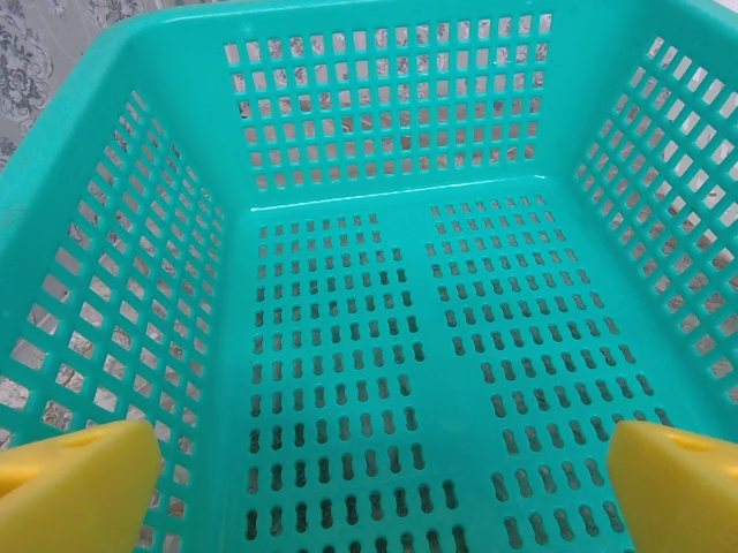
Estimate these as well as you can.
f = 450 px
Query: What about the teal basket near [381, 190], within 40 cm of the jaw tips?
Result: Yes.
